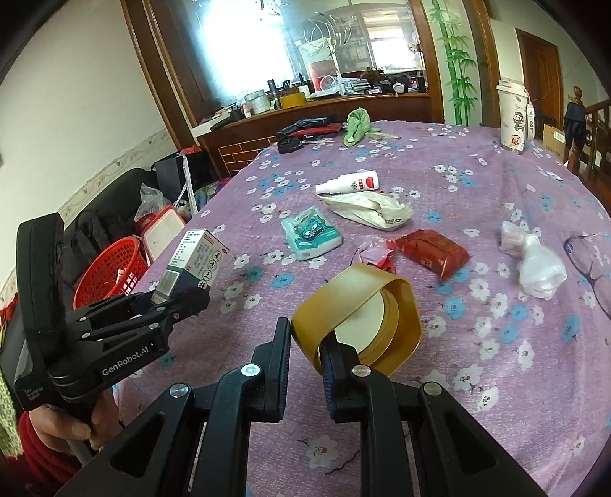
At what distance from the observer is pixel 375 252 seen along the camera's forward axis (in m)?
0.193

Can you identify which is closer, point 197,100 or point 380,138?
point 380,138

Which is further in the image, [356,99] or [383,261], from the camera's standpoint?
[356,99]

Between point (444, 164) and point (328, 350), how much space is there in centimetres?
43.3

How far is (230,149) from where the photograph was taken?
1117 millimetres

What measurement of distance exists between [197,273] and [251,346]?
8.4cm

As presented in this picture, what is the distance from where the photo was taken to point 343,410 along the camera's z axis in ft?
0.209

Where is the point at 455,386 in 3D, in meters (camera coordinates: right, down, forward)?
(0.115, 0.092, 0.130)

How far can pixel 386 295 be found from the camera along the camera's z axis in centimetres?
13.6

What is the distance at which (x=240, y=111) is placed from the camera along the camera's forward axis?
3.107 feet

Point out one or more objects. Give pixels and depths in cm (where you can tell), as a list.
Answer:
- box (194, 263): 17.8 cm
- white plastic bag (534, 259)
- gold jar lid (363, 318): 14.1 cm
- crumpled white bag (371, 210): 26.7 cm
- spray bottle (347, 183): 33.4 cm
- tissue pack (310, 233): 27.7 cm

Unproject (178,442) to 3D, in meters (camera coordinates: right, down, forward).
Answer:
(-0.034, 0.049, 0.044)

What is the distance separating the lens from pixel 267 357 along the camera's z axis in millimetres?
89

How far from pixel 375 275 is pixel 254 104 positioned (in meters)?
1.123

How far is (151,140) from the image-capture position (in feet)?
4.162

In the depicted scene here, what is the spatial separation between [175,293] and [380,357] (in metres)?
0.159

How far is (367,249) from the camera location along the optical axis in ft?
0.656

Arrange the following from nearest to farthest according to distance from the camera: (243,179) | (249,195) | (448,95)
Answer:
(249,195), (243,179), (448,95)
